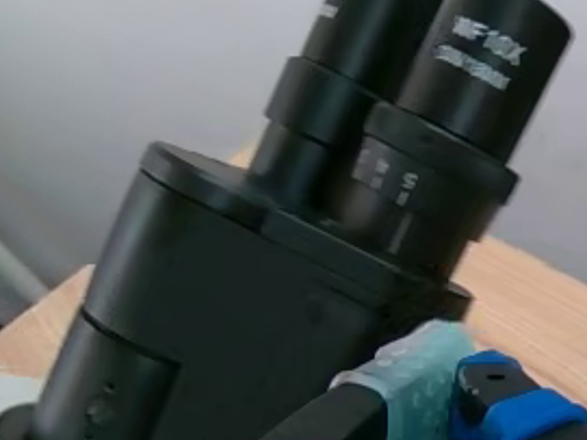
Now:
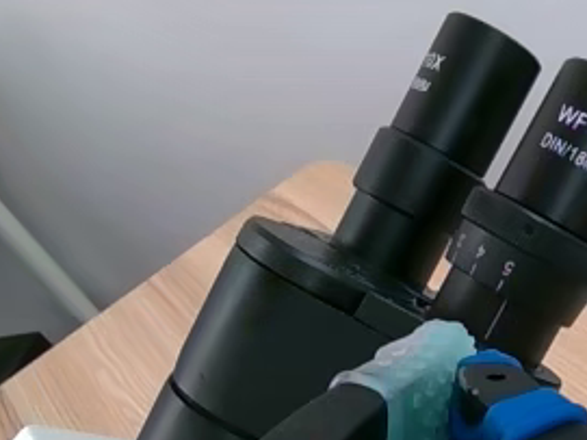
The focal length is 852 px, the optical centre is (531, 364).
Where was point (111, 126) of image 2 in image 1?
[55, 104]
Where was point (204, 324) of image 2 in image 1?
[112, 247]
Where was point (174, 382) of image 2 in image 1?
[85, 311]
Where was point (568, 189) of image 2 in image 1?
[468, 101]
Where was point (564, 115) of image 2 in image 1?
[460, 27]
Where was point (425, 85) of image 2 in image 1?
[333, 11]
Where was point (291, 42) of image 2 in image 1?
[235, 11]
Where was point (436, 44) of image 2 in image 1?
out of view
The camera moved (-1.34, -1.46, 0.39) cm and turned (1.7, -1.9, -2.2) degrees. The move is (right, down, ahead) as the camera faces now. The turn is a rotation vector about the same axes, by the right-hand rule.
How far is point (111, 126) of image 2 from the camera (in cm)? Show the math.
Same point in image 1: (55, 104)
Lens distortion: too large to triangulate
Estimated depth ≈ 127.8 cm
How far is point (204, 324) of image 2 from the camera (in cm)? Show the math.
Same point in image 1: (112, 247)
Lens distortion: small
Corrected for the turn = (112, 247) rotated by (-1.7, 1.9, 2.2) degrees = (152, 259)
Disparity in y = 259 - 324 = -65 px
Pixels from centre = 259 - 364 = -105 px
Depth = (focal length × move down - pixels from centre × move ahead) / disparity = (852 × (-1.46) - (-105) × 0.39) / (-65) = (-1243.92 - (-40.95)) / (-65) = -1202.97 / (-65) = 18.5 cm
